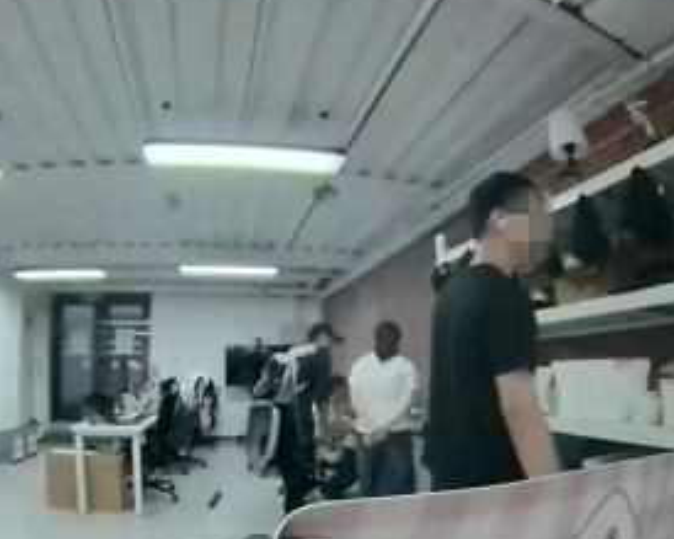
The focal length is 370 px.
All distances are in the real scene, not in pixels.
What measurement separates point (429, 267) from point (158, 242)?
319.0cm

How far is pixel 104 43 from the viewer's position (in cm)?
163.6

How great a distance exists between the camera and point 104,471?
2292mm

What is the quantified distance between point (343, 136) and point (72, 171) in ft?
7.03

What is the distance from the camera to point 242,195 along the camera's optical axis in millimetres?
3468

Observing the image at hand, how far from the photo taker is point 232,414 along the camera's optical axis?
496.3cm

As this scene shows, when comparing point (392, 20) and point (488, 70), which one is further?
point (488, 70)

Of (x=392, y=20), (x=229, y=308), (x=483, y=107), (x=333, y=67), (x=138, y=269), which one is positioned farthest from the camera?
(x=229, y=308)

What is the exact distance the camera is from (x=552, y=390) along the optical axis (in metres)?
1.45

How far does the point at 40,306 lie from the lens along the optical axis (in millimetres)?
4509

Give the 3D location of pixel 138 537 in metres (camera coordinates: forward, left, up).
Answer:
(1.862, 1.316, -1.809)

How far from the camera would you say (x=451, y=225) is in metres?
3.27

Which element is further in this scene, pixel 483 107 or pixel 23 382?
pixel 23 382

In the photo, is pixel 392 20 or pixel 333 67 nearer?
pixel 392 20

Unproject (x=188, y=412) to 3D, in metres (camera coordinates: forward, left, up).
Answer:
(2.982, 1.326, -1.266)

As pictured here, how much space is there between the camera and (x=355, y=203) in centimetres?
379.8

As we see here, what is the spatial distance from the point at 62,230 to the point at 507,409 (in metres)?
4.55

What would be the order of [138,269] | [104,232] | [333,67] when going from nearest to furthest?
1. [333,67]
2. [104,232]
3. [138,269]

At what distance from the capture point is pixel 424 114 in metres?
2.55

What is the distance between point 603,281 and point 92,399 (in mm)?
3537

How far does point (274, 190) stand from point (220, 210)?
2.323 ft

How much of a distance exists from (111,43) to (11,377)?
15.239 feet

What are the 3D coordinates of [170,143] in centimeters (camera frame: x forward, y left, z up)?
(200.0, 91.1, 75.1)
